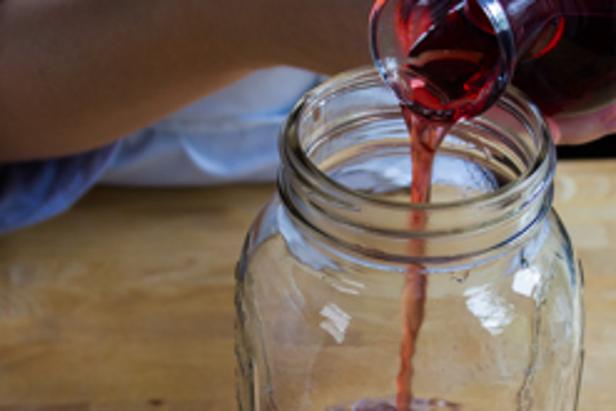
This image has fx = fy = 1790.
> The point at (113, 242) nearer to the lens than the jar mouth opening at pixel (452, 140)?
no
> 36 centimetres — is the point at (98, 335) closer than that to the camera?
no
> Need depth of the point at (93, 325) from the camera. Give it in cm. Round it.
76 centimetres
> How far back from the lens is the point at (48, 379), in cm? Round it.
74 centimetres
